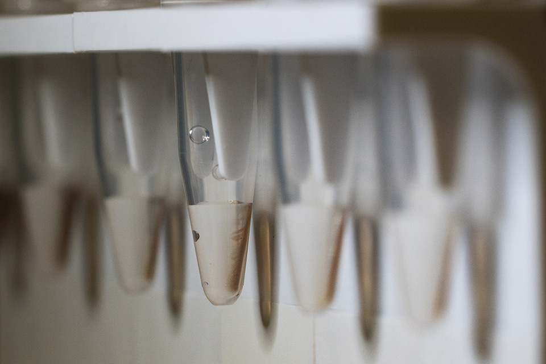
Q1. So how far away from us is the blurred tube @ (482, 185) in this picture?
A1. 3.9 inches

Q2. How far does the transparent tube @ (367, 197) lie from the point of view of this shot?
A2. 4.3 inches

Q3. Tell me the distance between the blurred tube @ (482, 185) and the transparent tube @ (367, 197).
A3. 0.6 inches

Q4. Tell me how far it is between point (42, 58) and point (24, 23).
A4. 0.2 inches

Q5. What's the distance to point (24, 23) from the camera position?
A5. 4.3 inches

